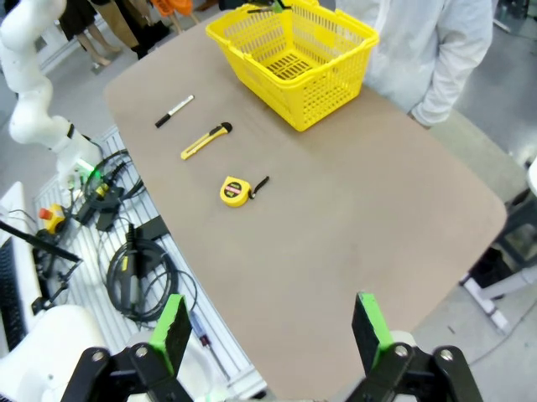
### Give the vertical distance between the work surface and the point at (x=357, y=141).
The point at (x=357, y=141) is 0.0 cm above the work surface.

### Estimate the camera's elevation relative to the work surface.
The lens's height over the work surface is 54.8 cm.

